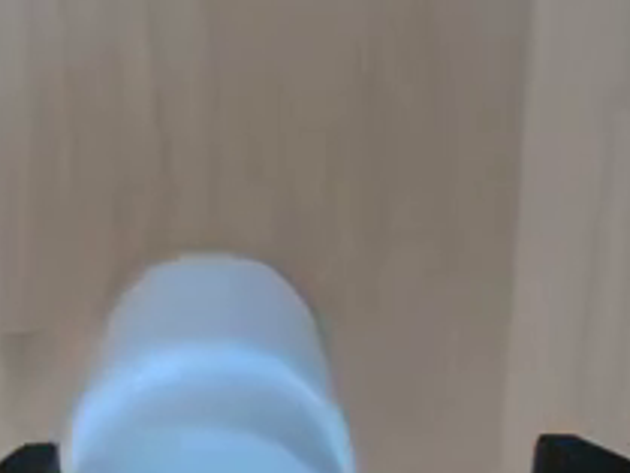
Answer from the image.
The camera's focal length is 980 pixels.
Quick check: how far is the point at (x=293, y=19) from the point at (x=179, y=200) (centimetres)?
3.8 centimetres

Checking: how far is the point at (x=25, y=375) from the point at (x=601, y=335) (centimetres)?
11.4 centimetres

Which is the far one, the point at (x=550, y=417) or the point at (x=91, y=103)?
the point at (x=550, y=417)

What's the length of the vector from the point at (x=110, y=308) to the point at (x=91, y=103) (centimetres)?
3.9 centimetres

Need depth of the point at (x=293, y=19) from the camera. In centimetres, please.
17.6 centimetres

What distance is the point at (x=25, y=375) from the camera at (centimetres)?
18.5 centimetres

Report the depth value at the point at (x=179, y=200). In centimetres, please.
18.1 centimetres

